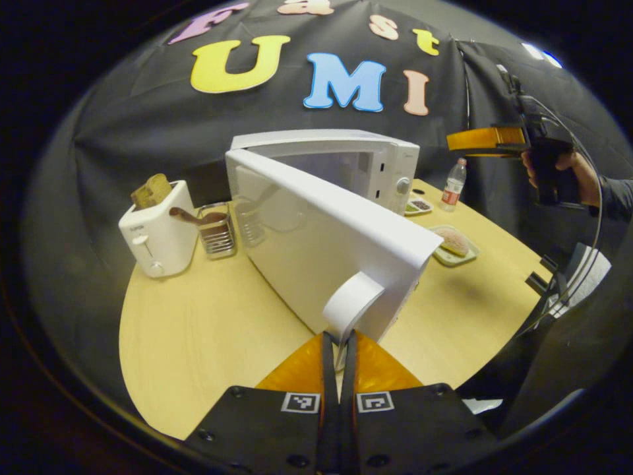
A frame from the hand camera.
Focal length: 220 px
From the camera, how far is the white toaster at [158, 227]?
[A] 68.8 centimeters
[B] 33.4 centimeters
B

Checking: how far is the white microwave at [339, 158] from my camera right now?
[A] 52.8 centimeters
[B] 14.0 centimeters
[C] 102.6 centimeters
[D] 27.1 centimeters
A

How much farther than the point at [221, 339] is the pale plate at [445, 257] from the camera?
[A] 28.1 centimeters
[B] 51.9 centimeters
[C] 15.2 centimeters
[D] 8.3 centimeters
C

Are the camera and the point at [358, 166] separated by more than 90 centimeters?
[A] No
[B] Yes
A

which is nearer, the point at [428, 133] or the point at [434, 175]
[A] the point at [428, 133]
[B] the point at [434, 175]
A

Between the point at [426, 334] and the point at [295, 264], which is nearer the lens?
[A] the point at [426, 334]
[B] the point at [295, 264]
B

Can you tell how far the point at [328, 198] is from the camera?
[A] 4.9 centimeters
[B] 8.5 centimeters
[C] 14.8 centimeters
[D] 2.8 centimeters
C

